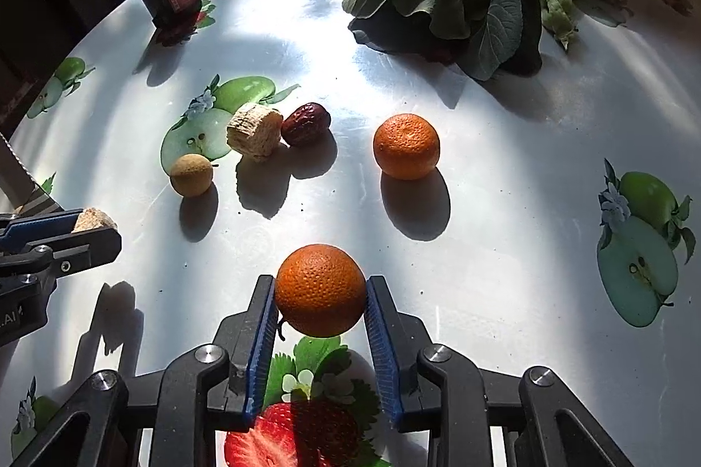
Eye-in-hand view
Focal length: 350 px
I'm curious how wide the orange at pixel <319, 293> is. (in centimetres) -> 2.9 cm
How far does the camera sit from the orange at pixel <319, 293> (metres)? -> 0.103 m
